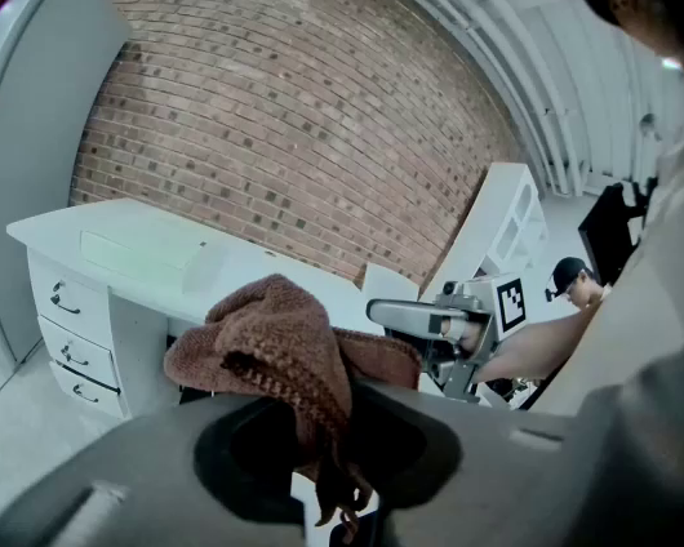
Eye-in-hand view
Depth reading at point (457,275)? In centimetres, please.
113.0 centimetres
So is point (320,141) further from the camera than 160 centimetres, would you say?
nope
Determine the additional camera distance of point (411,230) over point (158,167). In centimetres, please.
57.9 centimetres
